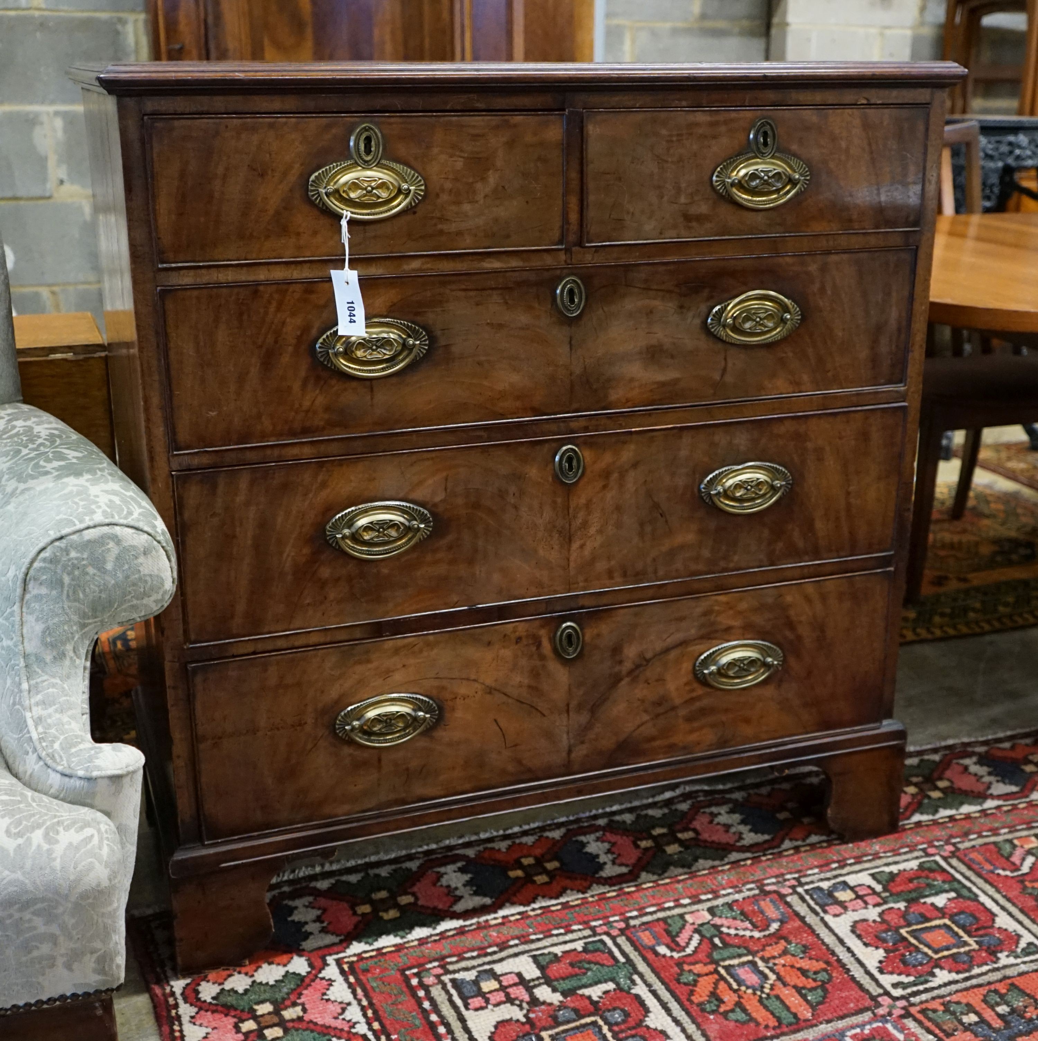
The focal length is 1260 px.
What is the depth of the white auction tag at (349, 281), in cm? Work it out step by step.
Edges: (342, 213), (357, 336)
True span: about 13.7 cm
Apparent span = sqrt((357 - 342)^2 + (336 - 213)^2) = 124 px
Depth = focal length * true span / apparent span = 1260 * 13.7 / 124 = 139.2 cm
